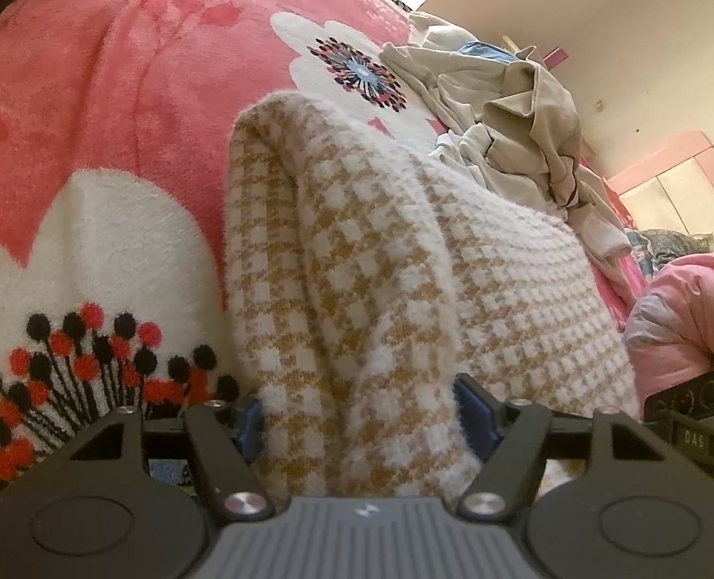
Between the fluffy tan-and-white houndstooth sweater seen at (363,267) and the pink flowered blanket seen at (107,83), the lens is nearest to the fluffy tan-and-white houndstooth sweater.
Between point (260,318) and point (309,18), the lens is nearest to point (260,318).
Between point (237,180) and point (630,55), the lens is nearest to point (237,180).
